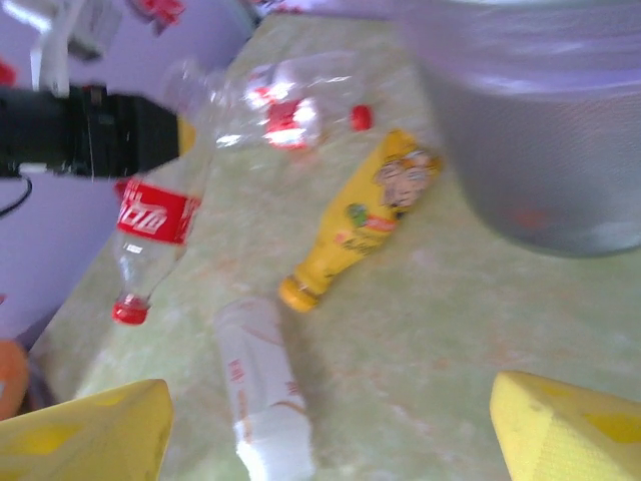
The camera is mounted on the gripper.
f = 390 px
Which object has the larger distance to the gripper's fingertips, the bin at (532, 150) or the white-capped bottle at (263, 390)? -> white-capped bottle
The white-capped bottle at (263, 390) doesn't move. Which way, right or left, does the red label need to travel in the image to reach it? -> right
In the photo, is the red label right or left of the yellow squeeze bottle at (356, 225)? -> left
